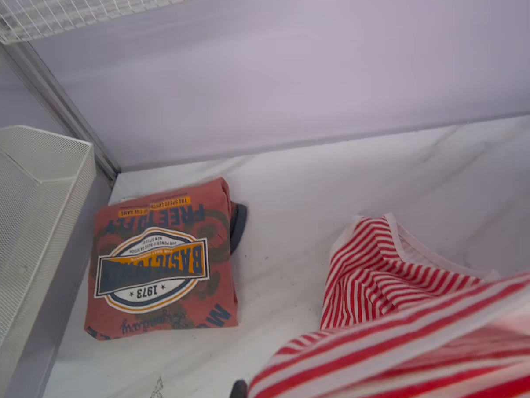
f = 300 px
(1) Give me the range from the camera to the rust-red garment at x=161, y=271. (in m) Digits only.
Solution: 0.431
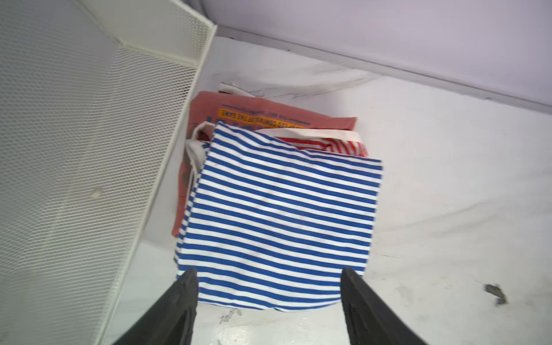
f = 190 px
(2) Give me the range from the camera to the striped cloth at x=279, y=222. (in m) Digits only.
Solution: 0.225
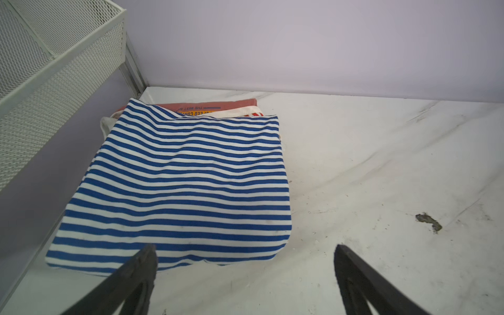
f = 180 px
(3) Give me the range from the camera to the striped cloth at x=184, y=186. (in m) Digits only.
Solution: 0.189
